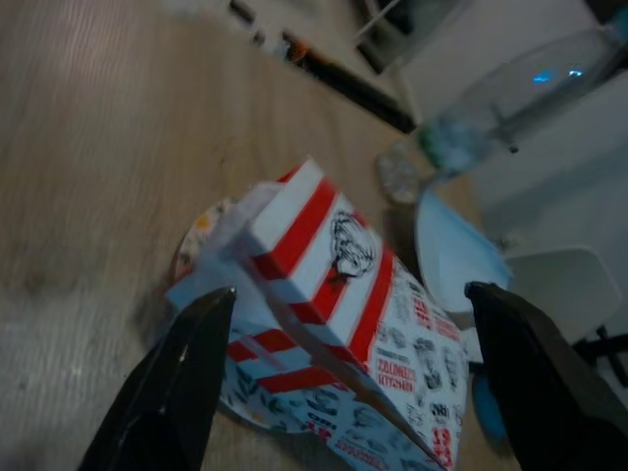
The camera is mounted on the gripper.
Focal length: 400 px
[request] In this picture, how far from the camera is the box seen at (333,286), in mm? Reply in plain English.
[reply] The z-distance from the camera to the box seen at (333,286) is 216 millimetres.
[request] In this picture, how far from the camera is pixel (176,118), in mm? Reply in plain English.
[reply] The z-distance from the camera to pixel (176,118) is 319 millimetres.
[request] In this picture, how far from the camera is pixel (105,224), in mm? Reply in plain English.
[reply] The z-distance from the camera to pixel (105,224) is 244 millimetres.
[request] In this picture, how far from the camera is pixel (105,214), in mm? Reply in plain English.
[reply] The z-distance from the camera to pixel (105,214) is 247 millimetres.
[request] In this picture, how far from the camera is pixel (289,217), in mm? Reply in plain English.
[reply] The z-distance from the camera to pixel (289,217) is 214 millimetres.
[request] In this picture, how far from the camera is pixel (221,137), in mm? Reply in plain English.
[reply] The z-distance from the camera to pixel (221,137) is 343 millimetres.
